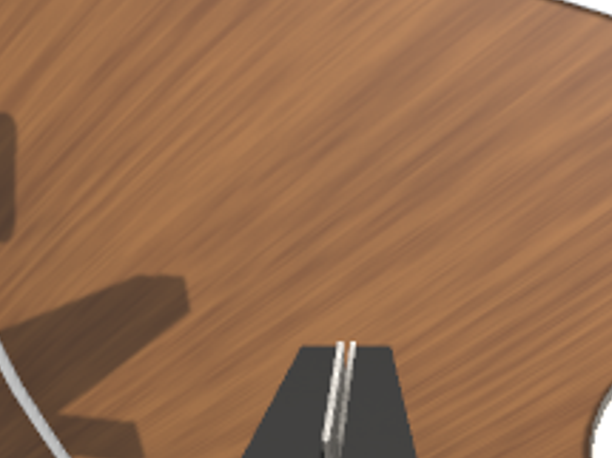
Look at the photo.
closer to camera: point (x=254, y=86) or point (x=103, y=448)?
point (x=254, y=86)
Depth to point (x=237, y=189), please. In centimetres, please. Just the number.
17.8
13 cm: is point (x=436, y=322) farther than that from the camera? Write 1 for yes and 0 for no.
1
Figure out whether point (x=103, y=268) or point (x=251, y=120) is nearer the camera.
point (x=251, y=120)
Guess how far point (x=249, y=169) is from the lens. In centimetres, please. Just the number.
17.5
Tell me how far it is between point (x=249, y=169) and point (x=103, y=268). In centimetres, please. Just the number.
5.4
